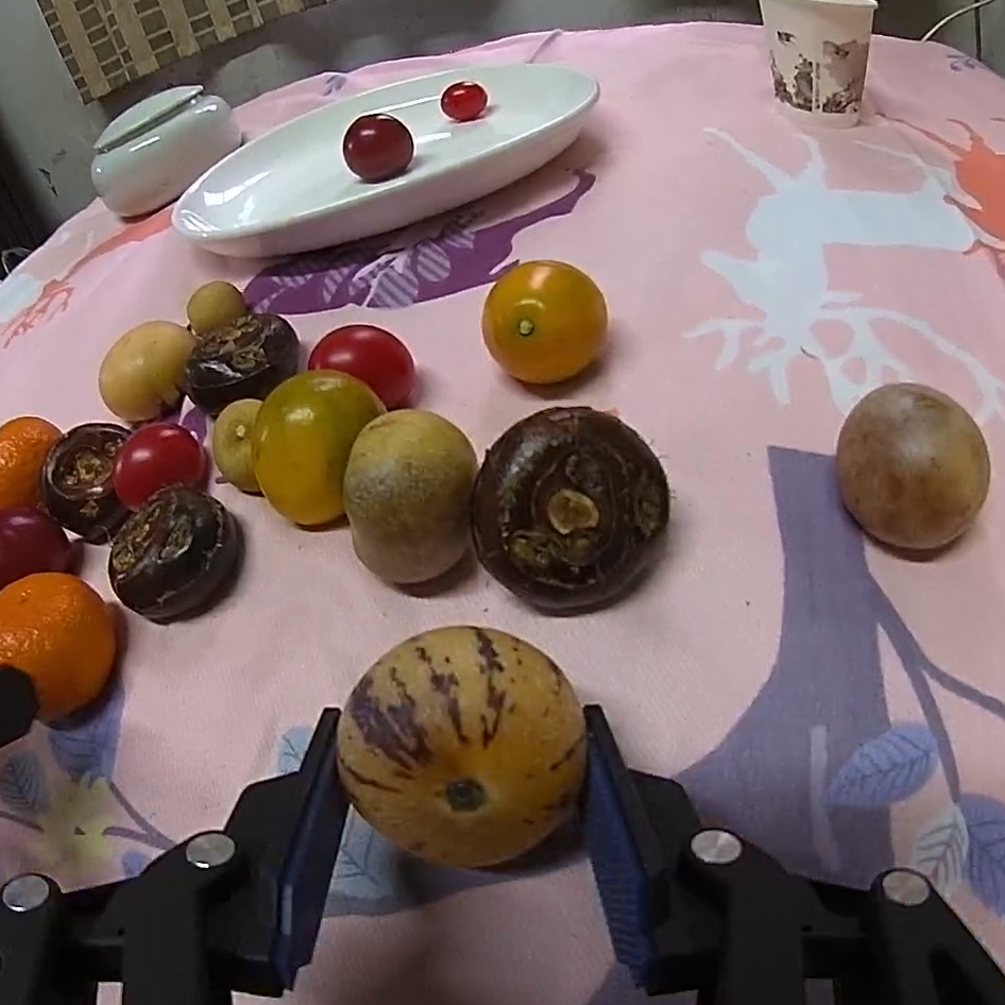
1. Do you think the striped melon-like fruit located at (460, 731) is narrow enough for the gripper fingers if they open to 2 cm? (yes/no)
no
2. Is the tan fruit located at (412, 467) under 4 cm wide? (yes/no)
yes
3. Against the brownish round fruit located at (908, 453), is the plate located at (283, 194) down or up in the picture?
up
